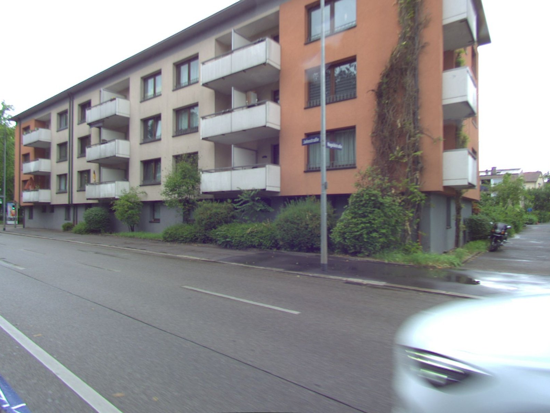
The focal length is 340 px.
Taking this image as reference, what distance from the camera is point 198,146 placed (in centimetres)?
1923

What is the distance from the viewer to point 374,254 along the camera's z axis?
37.6 feet

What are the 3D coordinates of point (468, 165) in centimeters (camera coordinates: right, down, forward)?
(650, -133, 1178)

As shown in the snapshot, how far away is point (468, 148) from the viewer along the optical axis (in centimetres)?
1175

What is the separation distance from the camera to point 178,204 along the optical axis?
1809 centimetres

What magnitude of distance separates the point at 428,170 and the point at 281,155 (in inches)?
249

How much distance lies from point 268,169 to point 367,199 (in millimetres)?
5268

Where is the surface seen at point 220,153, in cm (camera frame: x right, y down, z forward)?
(-302, -283, 1880)

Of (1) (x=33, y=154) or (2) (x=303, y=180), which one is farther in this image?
(1) (x=33, y=154)

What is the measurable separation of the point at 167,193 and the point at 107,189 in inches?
318

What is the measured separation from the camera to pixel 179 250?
14.9m

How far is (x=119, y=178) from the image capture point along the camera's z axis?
992 inches

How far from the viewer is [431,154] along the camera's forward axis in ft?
39.5

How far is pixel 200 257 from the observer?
41.1 ft

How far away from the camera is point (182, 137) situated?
20.0m

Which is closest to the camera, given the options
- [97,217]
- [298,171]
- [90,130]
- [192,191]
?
[298,171]

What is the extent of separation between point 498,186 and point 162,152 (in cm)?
2596

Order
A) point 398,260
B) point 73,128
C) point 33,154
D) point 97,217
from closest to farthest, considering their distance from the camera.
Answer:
point 398,260 < point 97,217 < point 73,128 < point 33,154

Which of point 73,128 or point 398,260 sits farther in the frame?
point 73,128

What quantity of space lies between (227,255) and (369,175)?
5.77 m

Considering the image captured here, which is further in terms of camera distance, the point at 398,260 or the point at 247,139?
the point at 247,139

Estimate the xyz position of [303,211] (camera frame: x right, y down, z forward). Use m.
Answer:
(1.05, 0.17, 12.94)

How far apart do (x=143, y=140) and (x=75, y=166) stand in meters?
9.63
